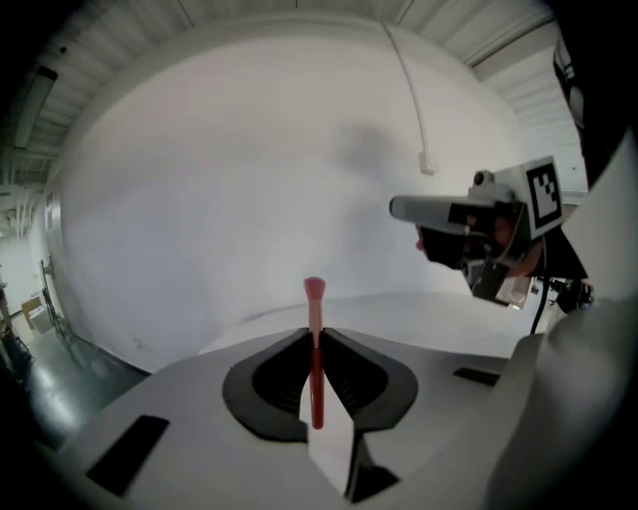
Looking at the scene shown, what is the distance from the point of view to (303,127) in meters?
0.461

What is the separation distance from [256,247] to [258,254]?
2.8cm

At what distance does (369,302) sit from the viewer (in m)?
0.615

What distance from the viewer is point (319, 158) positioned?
496 mm

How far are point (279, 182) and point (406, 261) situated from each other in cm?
62.2

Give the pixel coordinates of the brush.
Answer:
[315,339]

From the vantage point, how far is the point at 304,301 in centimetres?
61.3

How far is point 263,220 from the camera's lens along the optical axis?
52.7 cm

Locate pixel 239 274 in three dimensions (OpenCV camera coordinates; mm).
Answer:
(-310, 73, 558)

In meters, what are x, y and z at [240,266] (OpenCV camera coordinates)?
(-0.302, 0.040, 0.553)

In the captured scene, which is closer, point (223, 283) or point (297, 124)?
point (297, 124)

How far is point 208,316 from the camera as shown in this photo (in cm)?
57.9

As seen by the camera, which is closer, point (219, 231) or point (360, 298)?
point (219, 231)

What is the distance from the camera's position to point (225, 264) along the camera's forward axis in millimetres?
545

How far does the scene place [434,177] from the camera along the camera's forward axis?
54.4cm

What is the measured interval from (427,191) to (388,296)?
513mm

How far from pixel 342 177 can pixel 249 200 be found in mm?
354
